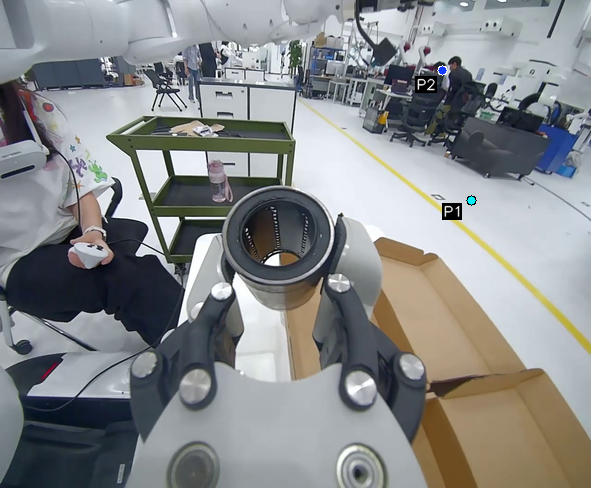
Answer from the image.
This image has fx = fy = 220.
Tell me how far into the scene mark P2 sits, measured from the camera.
292 cm

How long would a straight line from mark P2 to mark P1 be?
223 cm

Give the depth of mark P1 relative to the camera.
202 cm

